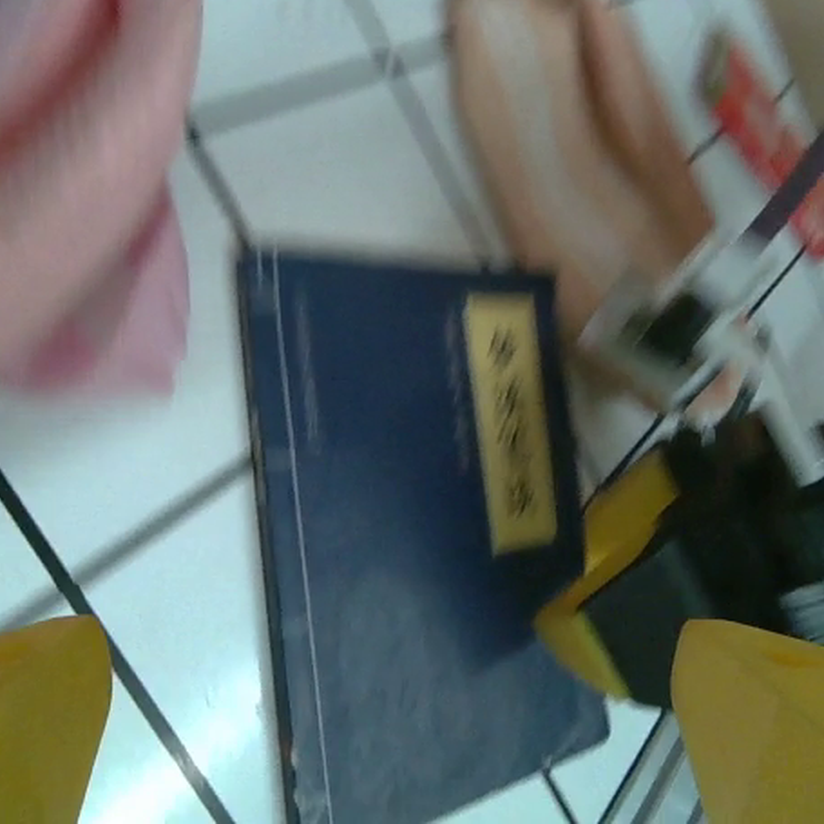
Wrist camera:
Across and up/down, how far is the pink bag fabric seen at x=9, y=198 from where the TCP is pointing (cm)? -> left: 7.1 cm, up: 4.6 cm
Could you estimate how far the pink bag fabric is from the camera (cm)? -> 13.3 cm
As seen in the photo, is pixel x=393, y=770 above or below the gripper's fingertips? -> below
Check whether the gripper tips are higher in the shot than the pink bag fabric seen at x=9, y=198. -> no
